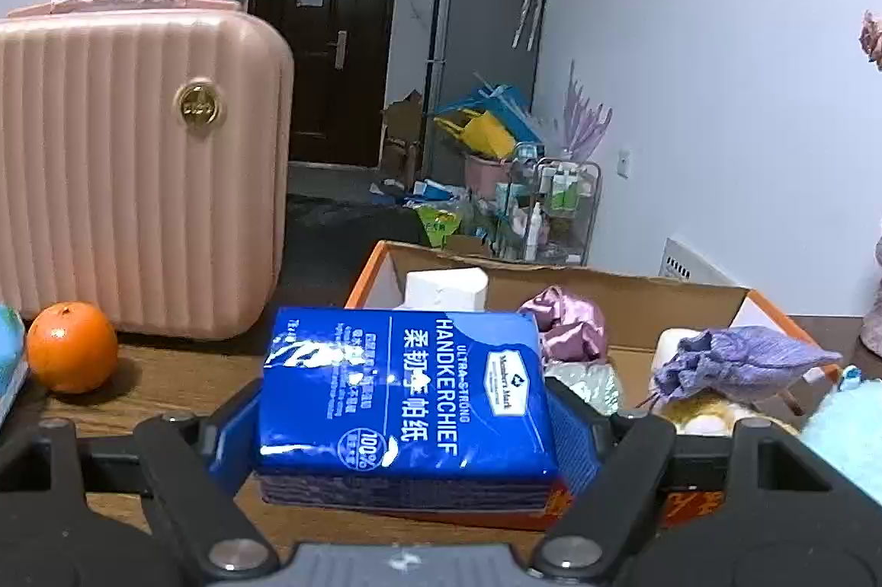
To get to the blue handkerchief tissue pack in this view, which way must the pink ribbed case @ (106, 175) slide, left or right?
right
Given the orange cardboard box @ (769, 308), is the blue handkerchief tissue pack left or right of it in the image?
left
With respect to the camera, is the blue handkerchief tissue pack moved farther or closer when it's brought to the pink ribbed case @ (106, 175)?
farther
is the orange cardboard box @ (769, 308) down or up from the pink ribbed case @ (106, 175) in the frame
down
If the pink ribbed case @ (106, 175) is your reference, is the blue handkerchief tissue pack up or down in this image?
down
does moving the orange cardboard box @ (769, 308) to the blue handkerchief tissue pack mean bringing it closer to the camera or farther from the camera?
closer
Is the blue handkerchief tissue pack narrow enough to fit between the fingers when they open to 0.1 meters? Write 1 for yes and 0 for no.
1
